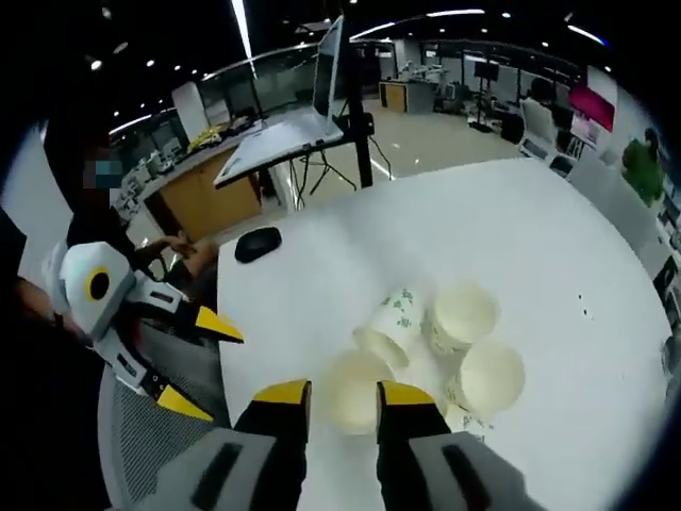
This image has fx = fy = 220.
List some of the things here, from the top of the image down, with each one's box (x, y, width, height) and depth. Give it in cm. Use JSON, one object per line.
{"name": "wooden cabinet", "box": [380, 82, 28, 31], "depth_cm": 314.1}
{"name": "wooden cabinet", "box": [160, 149, 101, 93], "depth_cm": 150.8}
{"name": "black computer mouse", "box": [234, 227, 48, 36], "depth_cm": 40.9}
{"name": "white paper cup", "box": [423, 281, 77, 74], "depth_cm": 19.8}
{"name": "white paper cup", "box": [353, 286, 73, 83], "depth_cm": 21.8}
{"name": "white paper cup", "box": [446, 341, 79, 81], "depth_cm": 15.5}
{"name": "white paper cup", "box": [321, 350, 73, 84], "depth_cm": 17.6}
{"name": "white paper cup", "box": [444, 402, 45, 40], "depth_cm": 15.0}

